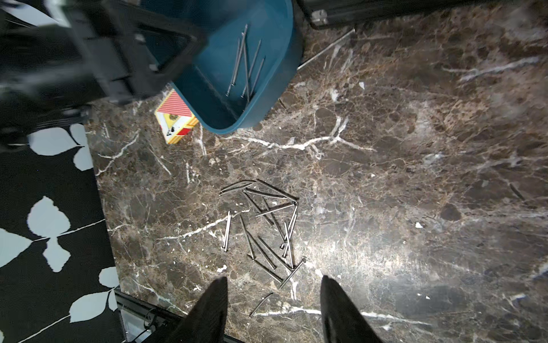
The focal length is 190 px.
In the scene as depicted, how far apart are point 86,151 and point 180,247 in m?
0.473

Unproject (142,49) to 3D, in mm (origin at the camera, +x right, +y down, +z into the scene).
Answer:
(-109, -100, 163)

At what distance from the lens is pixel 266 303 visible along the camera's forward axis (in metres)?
0.331

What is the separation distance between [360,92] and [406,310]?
0.245m

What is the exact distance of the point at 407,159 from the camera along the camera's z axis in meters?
0.206

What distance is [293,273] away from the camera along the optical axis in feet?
0.968

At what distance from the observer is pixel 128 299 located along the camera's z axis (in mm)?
596

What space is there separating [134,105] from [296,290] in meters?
0.484

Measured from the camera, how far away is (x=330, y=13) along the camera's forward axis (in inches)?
7.38

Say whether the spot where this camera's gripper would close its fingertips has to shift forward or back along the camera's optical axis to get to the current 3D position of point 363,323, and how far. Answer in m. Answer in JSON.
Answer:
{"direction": "back", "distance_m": 0.028}

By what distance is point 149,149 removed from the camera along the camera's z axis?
1.405 ft

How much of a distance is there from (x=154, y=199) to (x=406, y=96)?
500 mm

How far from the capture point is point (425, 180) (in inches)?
7.92

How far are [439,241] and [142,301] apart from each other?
70.4cm

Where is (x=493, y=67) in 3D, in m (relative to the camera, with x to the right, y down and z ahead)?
(0.194, -0.088, 0.167)

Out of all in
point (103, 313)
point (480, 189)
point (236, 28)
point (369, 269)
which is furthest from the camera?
point (103, 313)

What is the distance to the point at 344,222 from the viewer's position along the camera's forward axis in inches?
9.76

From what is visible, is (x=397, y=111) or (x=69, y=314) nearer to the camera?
(x=397, y=111)

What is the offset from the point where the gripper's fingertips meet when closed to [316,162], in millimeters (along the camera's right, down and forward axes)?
(59, -67, 159)

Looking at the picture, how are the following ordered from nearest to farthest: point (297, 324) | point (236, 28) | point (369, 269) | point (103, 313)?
1. point (369, 269)
2. point (236, 28)
3. point (297, 324)
4. point (103, 313)

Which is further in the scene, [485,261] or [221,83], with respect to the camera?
[221,83]

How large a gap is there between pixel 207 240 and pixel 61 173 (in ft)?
1.733

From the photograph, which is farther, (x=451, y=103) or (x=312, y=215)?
(x=312, y=215)

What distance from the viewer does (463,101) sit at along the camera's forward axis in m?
0.179

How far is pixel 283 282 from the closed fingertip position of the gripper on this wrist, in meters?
0.238

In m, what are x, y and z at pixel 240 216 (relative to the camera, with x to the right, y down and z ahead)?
(-0.052, 0.064, 0.329)

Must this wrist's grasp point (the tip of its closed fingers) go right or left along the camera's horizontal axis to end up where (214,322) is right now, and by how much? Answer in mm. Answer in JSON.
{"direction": "left", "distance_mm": 23}
